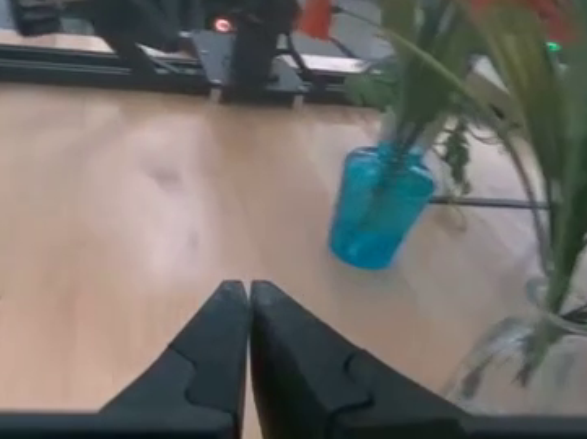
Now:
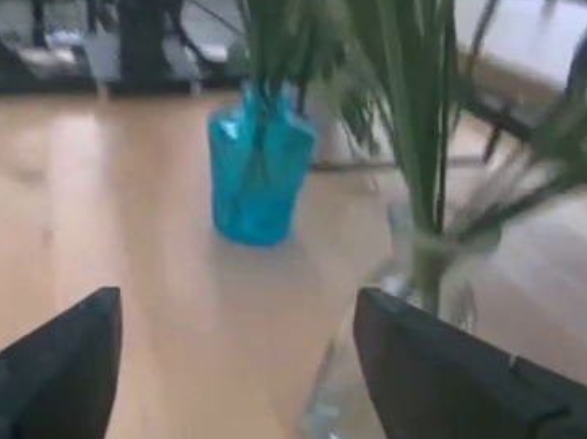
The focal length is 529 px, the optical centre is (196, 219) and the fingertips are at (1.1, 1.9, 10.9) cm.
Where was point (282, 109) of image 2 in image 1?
[409, 161]
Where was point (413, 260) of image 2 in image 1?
[538, 327]
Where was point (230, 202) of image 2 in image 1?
[347, 229]
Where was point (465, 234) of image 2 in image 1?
[584, 319]
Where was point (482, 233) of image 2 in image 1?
out of view
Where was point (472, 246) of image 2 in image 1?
out of view
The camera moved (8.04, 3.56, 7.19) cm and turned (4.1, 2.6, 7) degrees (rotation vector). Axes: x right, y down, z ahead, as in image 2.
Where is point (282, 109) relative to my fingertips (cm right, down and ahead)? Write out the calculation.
In image 1: (409, 161)
Lens distortion: small
Corrected for the turn = (409, 161) rotated by (-4.1, -2.6, -7) degrees = (374, 176)
Disparity in x = 374 - 282 = 92 px
Pixels from centre = 374 - 196 = 178 px
Depth = (focal length * move right - pixels from centre * move ahead) / disparity = (529 * 8.04 - 178 * 7.19) / 92 = (4253.16 - 1279.82) / 92 = 2973.34 / 92 = 32.3 cm
Right of the camera = (x - centre x) * depth / focal length = (282 - 196) * 32.3 / 529 = 5.3 cm
Down from the camera = (y - centre y) * depth / focal length = (109 - 219) * 32.3 / 529 = -6.7 cm
Offset = (right, down, depth) - fingertips = (5.3, -6.7, 32.3) - (1.1, 1.9, 10.9) = (4.2, -8.6, 21.4) cm
Would closing now pinch that exact spot? no
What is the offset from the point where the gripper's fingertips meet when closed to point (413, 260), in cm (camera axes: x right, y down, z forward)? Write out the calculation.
In image 1: (538, 327)
Lens distortion: small
Corrected for the turn = (538, 327) rotated by (-4.1, -2.6, -7) degrees = (522, 323)
Disparity in x = 522 - 413 = 109 px
Pixels from centre = 522 - 196 = 326 px
Depth = (focal length * move right - pixels from centre * move ahead) / disparity = (529 * 8.04 - 326 * 7.19) / 109 = (4253.16 - 2343.94) / 109 = 1909.22 / 109 = 17.5 cm
Right of the camera = (x - centre x) * depth / focal length = (413 - 196) * 17.5 / 529 = 7.2 cm
Down from the camera = (y - centre y) * depth / focal length = (260 - 219) * 17.5 / 529 = 1.4 cm
Offset = (right, down, depth) - fingertips = (7.2, 1.4, 17.5) - (1.1, 1.9, 10.9) = (6.1, -0.5, 6.6) cm
Would closing now pinch that exact spot? no
